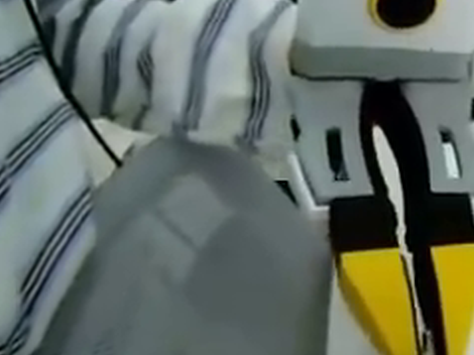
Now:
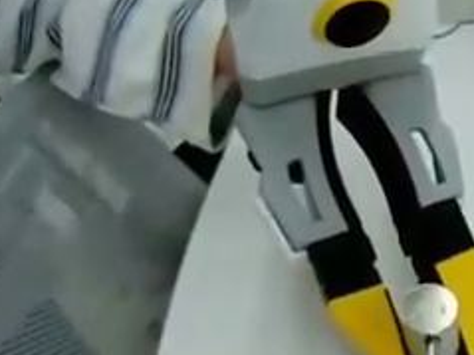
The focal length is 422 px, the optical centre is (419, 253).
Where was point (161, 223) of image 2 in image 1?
[301, 274]
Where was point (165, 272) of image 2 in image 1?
[310, 317]
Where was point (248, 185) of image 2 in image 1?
hidden
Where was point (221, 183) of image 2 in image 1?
hidden
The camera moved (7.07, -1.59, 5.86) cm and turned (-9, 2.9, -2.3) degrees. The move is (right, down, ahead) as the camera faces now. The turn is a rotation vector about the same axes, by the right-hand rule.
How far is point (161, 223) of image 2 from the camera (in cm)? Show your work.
In image 1: (301, 274)
Lens distortion: too large to triangulate
Depth ≈ 24.9 cm
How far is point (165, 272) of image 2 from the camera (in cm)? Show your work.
In image 1: (310, 317)
Lens distortion: too large to triangulate
Depth ≈ 24.1 cm
